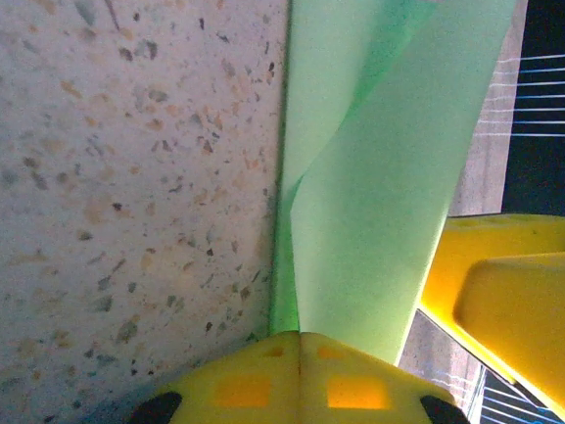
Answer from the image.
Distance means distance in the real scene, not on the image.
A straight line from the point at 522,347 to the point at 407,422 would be 3 centimeters long.
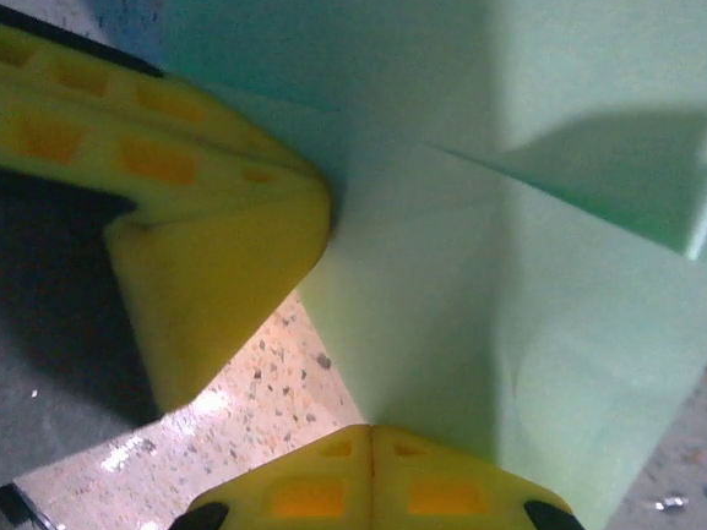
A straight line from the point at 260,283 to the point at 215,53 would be 5 centimeters long.
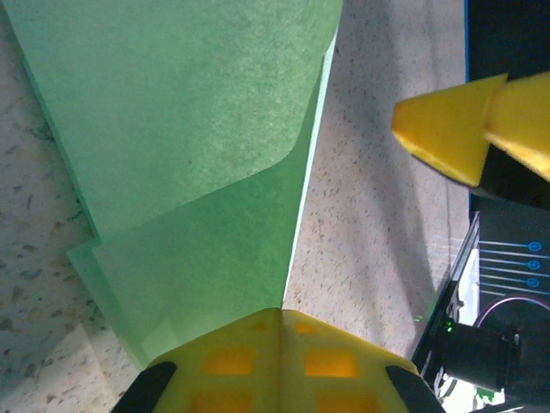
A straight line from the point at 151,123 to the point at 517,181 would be 18 centimeters long.
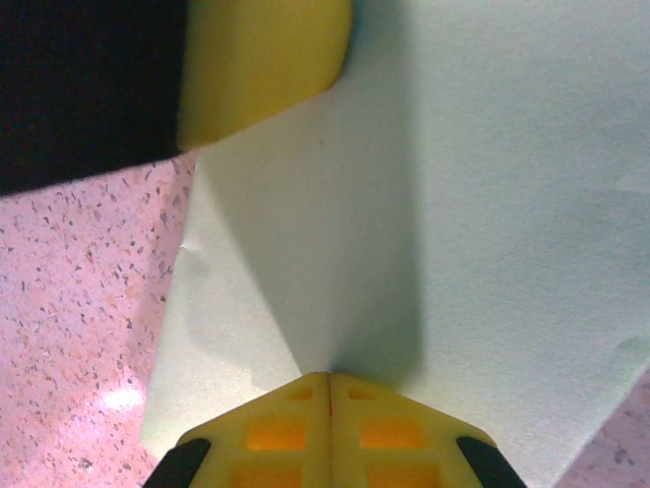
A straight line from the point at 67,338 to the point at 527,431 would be 15 centimeters long.
